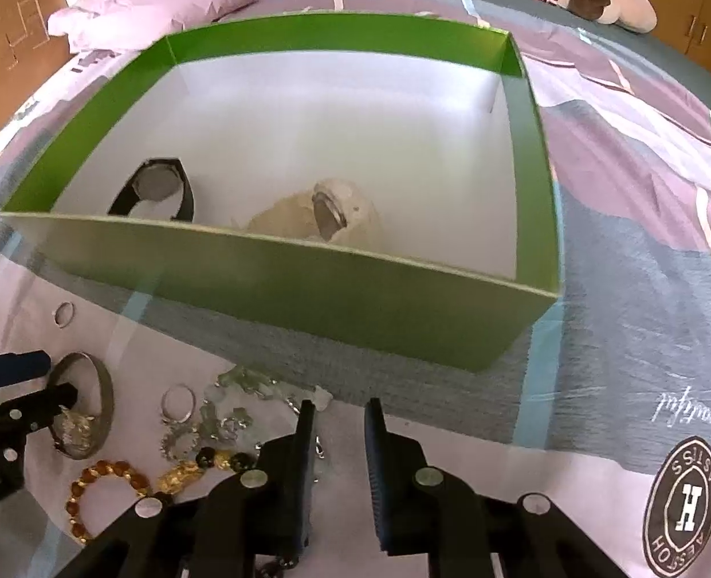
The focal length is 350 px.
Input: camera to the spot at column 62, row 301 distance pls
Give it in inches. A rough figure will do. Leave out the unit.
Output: 7
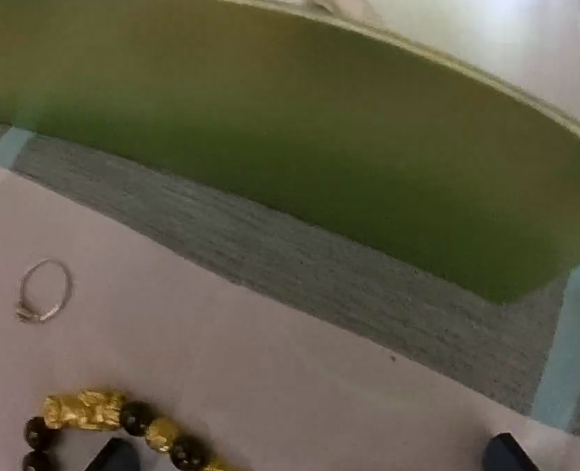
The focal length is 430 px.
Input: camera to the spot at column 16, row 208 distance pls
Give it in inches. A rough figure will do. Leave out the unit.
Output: 5
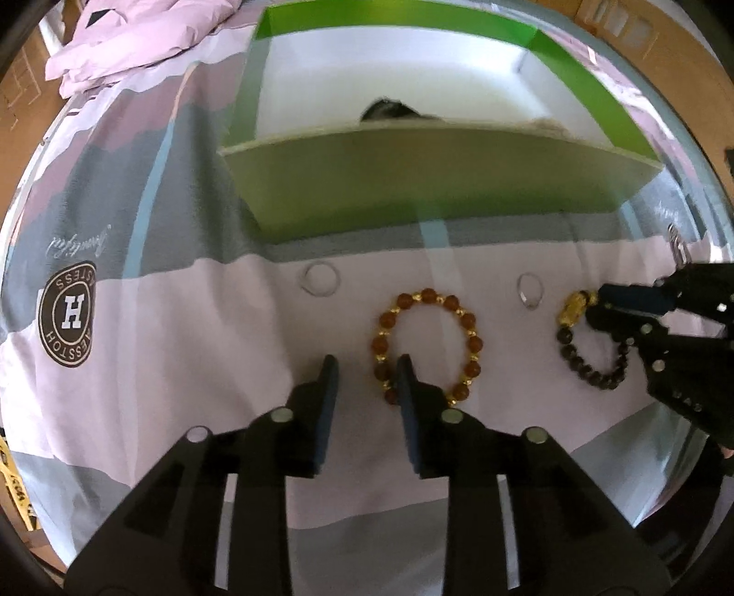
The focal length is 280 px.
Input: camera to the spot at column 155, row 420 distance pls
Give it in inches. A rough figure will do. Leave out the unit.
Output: 4
